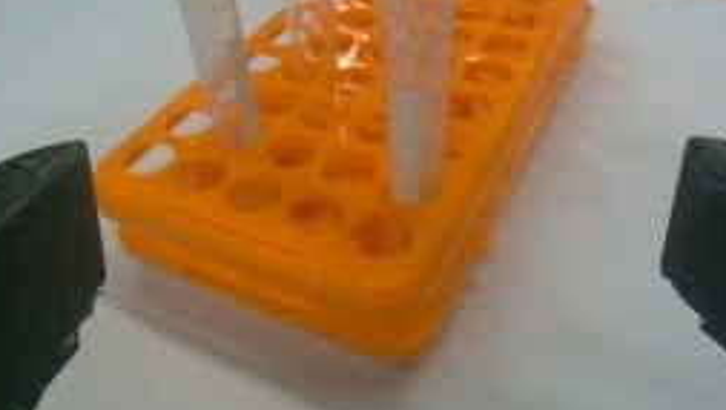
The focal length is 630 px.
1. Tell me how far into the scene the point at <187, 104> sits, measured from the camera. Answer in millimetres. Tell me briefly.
The point at <187, 104> lies at roughly 234 millimetres from the camera.
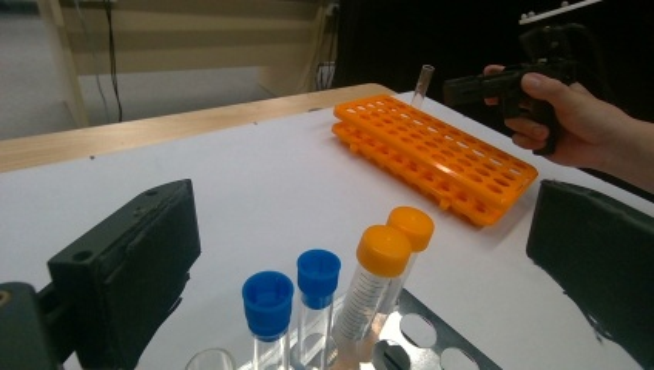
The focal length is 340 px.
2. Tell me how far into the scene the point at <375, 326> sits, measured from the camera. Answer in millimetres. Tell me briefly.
The point at <375, 326> lies at roughly 164 millimetres from the camera.
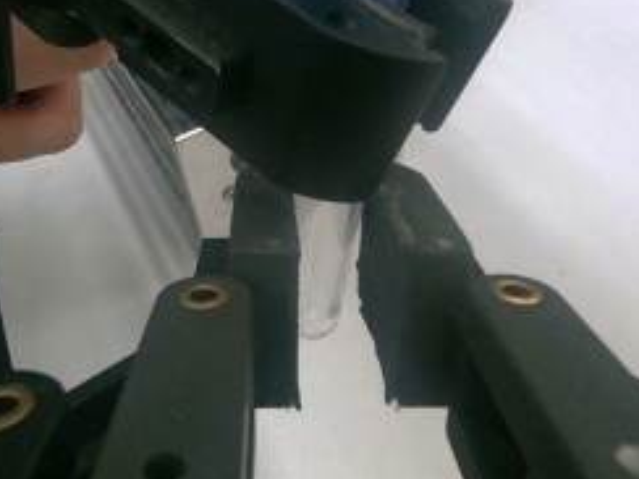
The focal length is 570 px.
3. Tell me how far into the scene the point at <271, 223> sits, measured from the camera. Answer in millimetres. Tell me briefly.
The point at <271, 223> lies at roughly 83 millimetres from the camera.
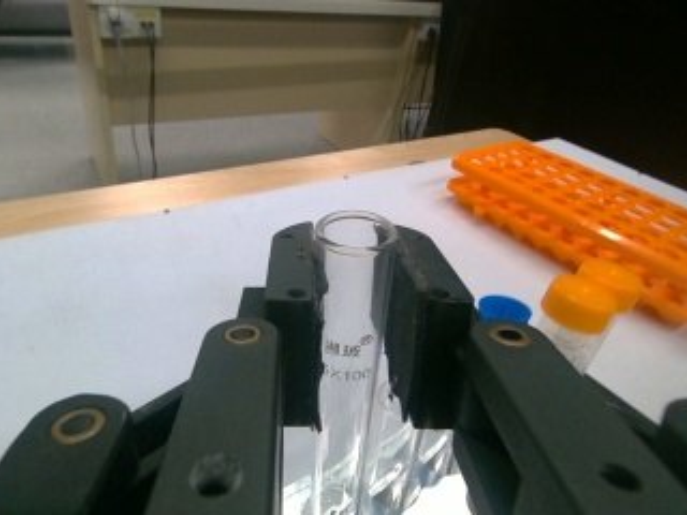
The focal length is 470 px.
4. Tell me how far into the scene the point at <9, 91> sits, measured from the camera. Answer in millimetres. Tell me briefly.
The point at <9, 91> lies at roughly 2549 millimetres from the camera.
